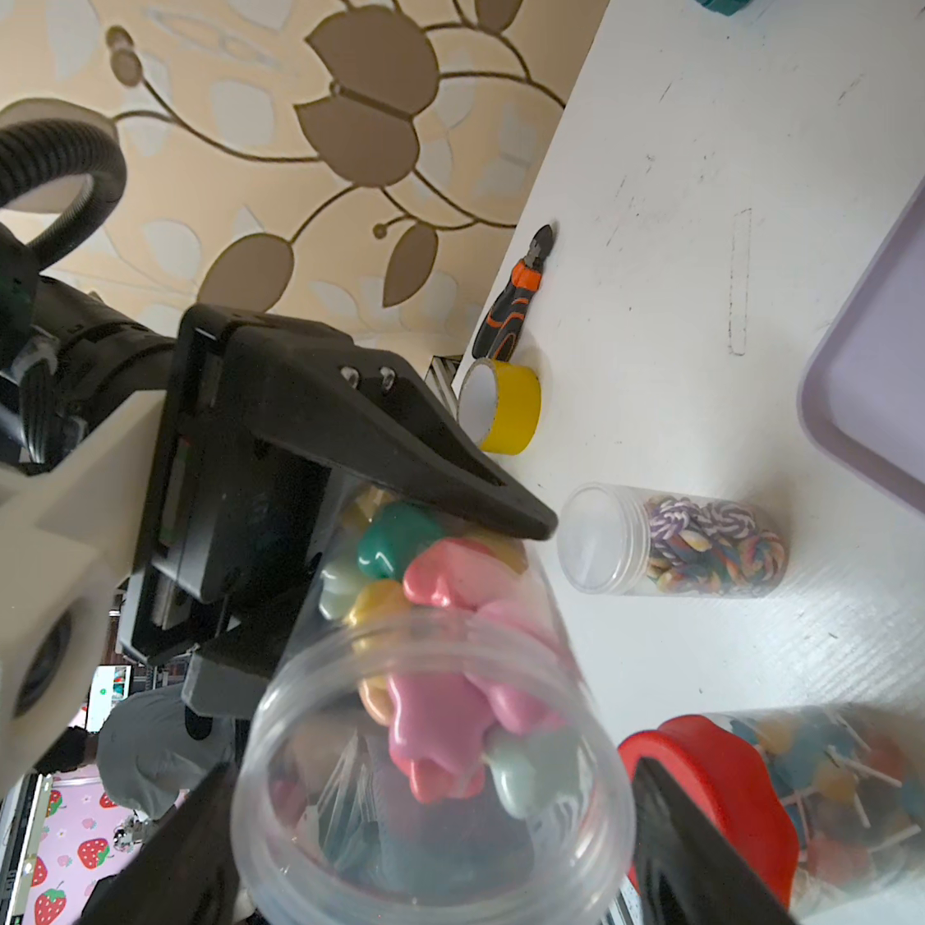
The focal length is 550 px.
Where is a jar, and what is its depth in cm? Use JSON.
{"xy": [806, 785], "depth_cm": 21.3}
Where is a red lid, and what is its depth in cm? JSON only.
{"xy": [713, 765], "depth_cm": 20.5}
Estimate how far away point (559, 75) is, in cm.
59.4
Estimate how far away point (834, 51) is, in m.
0.306
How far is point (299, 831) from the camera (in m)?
0.091
